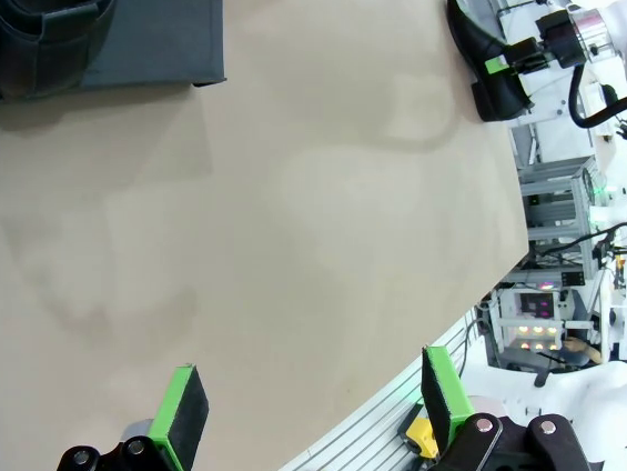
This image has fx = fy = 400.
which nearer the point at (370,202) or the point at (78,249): the point at (78,249)
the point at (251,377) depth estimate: 14 inches
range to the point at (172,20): 10 inches
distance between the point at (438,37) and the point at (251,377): 24 inches
